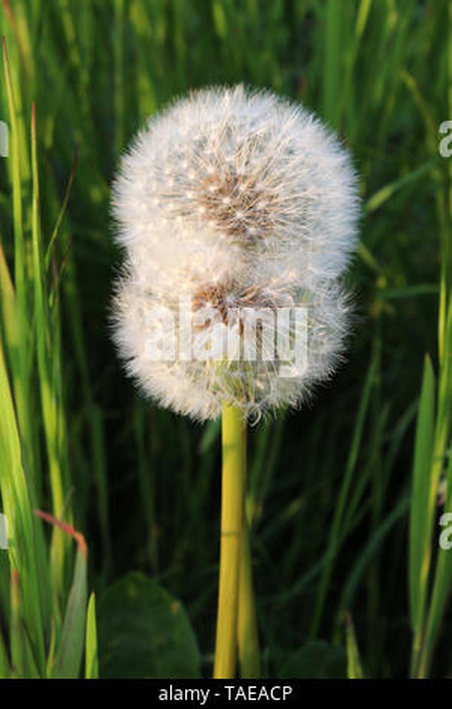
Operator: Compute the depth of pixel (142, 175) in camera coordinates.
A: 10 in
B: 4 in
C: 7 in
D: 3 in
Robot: A
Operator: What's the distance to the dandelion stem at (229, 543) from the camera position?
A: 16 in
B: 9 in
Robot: B
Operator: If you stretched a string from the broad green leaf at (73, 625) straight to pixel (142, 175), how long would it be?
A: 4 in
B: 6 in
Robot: A
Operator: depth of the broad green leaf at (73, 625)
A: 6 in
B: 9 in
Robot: B
